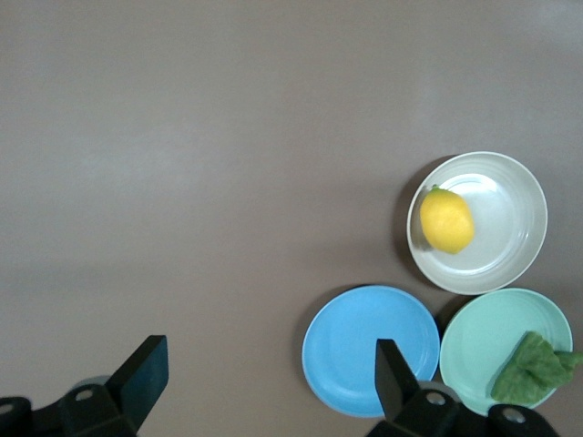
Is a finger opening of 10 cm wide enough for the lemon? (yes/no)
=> Yes.
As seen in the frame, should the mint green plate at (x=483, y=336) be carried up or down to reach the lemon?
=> Up.
